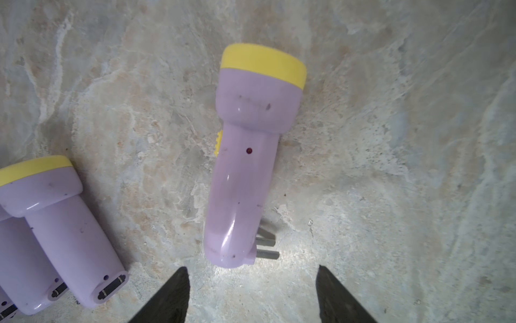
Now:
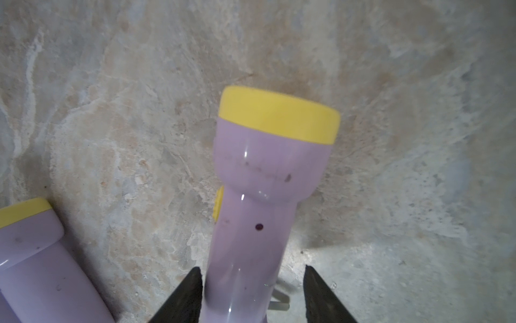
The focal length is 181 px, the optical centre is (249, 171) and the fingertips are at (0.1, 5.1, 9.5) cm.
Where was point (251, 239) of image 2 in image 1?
[243, 161]
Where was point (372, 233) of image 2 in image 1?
[339, 175]
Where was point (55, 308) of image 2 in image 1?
[77, 249]
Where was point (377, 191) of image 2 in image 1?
[341, 140]
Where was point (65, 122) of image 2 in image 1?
[88, 90]
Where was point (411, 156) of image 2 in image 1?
[365, 110]
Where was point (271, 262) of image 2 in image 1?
[260, 181]
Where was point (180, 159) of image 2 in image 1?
[186, 119]
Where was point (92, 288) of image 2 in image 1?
[106, 237]
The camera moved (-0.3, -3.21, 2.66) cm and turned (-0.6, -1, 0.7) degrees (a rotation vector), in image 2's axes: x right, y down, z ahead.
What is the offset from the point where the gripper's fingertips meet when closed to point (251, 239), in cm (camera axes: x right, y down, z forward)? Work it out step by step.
In image 1: (243, 161)
Lens distortion: small
Corrected for the turn = (243, 161) rotated by (0.6, 1, -0.7) degrees = (246, 159)
Shift in y = 159 - 239 = -80 px
Pixels from centre = 159 - 171 = -12 px
Depth = (focal length * move down - pixels from centre * move ahead) / shift = (181 * (-3.21) - (-12) * 2.66) / (-80) = (-581.01 - (-31.92)) / (-80) = -549.09 / (-80) = 6.9 cm
Right of the camera: about 0.0 cm
Down from the camera: about 2.4 cm
Offset = (right, down, depth) - fingertips = (0.0, 2.4, 6.9) - (0.1, 5.1, 9.5) = (-0.1, -2.7, -2.6) cm
Is that point where the fingertips would close? no
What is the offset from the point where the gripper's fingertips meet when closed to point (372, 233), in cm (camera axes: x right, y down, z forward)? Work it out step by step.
In image 1: (339, 175)
Lens distortion: small
Corrected for the turn = (339, 175) rotated by (0.6, 1, -0.7) degrees = (343, 172)
Shift in y = 172 - 233 = -61 px
Pixels from centre = 172 - 171 = 1 px
Depth = (focal length * move down - pixels from centre * move ahead) / shift = (181 * (-3.21) - 1 * 2.66) / (-61) = (-581.01 - 2.66) / (-61) = -583.67 / (-61) = 9.6 cm
Right of the camera: about 6.5 cm
Down from the camera: about 3.1 cm
Offset = (right, down, depth) - fingertips = (6.5, 3.1, 9.6) - (0.1, 5.1, 9.5) = (6.4, -2.0, 0.1) cm
Is that point where the fingertips would close? no
